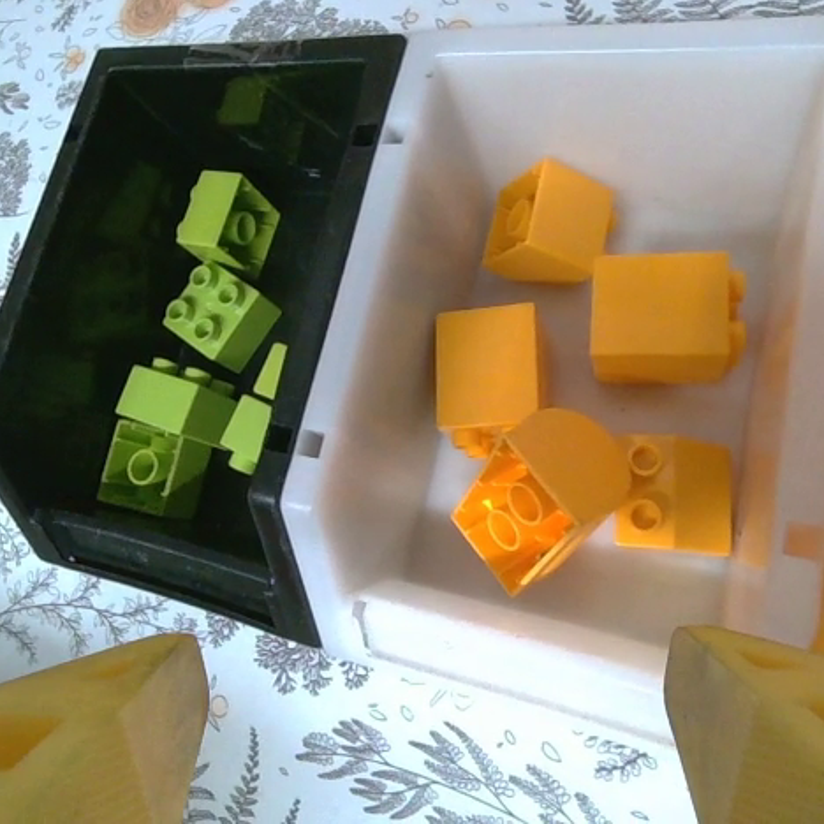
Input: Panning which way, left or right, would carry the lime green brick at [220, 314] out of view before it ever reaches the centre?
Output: right
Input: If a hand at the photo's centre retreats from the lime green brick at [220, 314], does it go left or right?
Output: right
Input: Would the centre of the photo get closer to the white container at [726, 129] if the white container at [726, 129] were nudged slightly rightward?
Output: no
